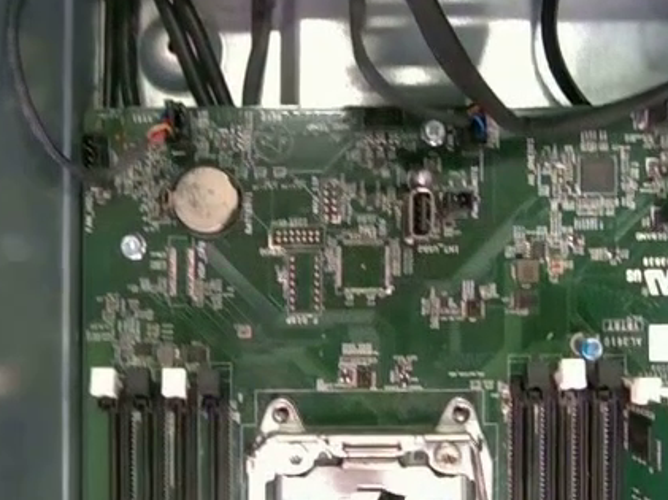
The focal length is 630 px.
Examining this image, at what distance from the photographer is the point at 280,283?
0.20 meters

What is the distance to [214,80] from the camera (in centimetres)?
21.4

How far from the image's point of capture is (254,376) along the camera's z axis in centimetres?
19.8

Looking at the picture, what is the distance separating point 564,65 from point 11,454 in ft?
0.65

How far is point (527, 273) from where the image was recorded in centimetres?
19.8

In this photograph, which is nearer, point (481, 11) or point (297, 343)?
point (297, 343)

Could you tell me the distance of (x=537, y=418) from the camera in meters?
0.19

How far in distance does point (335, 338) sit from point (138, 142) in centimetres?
8.9

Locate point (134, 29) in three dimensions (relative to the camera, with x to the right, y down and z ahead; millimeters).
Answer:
(-70, -77, 221)

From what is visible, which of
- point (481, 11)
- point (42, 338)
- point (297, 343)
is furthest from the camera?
point (481, 11)

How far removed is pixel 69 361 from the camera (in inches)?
7.54

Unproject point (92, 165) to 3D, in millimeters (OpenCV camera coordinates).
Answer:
(-74, -26, 192)

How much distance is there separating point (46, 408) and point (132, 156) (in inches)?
3.05

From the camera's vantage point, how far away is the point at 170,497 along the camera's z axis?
19.4 centimetres

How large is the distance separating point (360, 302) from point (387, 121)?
0.06m

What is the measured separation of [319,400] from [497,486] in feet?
0.20

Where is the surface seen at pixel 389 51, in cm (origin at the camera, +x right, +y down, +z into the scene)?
(1.9, -6.8, 21.8)

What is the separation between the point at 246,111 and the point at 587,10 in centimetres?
12.2

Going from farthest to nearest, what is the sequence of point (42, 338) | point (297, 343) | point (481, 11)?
point (481, 11)
point (297, 343)
point (42, 338)

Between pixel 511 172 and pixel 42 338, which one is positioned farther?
pixel 511 172

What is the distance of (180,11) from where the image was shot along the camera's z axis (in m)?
0.21

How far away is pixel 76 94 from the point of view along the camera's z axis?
0.20m

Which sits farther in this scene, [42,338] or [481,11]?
[481,11]
